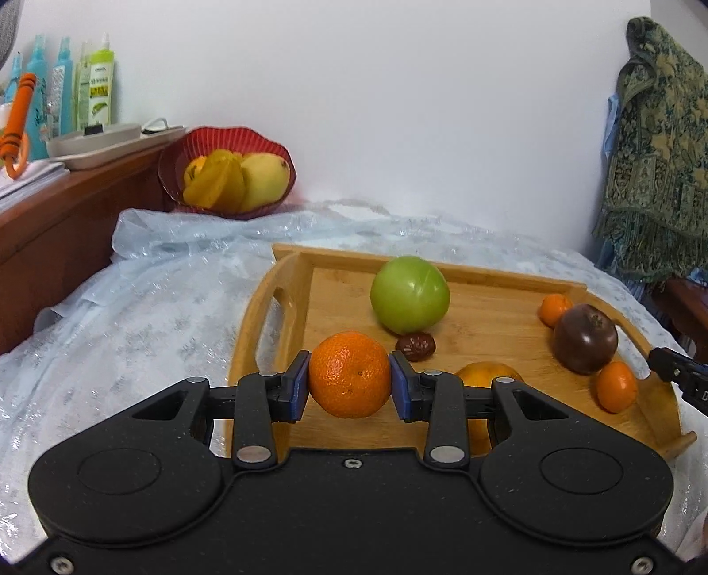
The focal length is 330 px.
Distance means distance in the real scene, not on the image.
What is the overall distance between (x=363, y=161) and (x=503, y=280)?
38.5 cm

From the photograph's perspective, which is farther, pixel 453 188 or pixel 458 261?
pixel 453 188

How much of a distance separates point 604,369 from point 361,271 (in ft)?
0.816

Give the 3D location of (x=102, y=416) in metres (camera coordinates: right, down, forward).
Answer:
(-0.167, 0.092, 0.160)

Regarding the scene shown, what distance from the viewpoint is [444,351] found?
24.8 cm

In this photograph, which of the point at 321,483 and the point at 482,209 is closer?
the point at 321,483

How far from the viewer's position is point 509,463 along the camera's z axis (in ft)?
0.174

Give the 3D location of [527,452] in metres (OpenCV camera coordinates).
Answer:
(0.037, 0.037, 0.056)

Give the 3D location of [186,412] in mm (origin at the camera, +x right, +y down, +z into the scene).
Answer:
(-43, 35, 73)

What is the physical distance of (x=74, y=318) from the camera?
0.756 feet

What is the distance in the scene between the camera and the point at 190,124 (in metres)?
0.558

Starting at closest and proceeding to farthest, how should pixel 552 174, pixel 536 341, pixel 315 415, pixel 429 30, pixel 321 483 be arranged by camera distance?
pixel 321 483, pixel 315 415, pixel 536 341, pixel 429 30, pixel 552 174

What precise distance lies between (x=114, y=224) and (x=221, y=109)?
1.077ft

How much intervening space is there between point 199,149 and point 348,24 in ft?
1.160

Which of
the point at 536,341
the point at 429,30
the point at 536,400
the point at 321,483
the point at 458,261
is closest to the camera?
the point at 321,483

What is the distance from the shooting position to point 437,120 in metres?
0.571

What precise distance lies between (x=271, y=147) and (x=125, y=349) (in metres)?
0.430

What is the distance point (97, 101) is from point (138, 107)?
0.490ft

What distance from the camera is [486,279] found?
1.117 feet

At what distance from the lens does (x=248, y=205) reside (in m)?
0.439

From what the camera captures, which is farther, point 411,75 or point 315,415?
point 411,75

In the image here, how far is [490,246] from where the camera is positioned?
0.494 m

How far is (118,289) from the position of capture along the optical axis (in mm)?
272
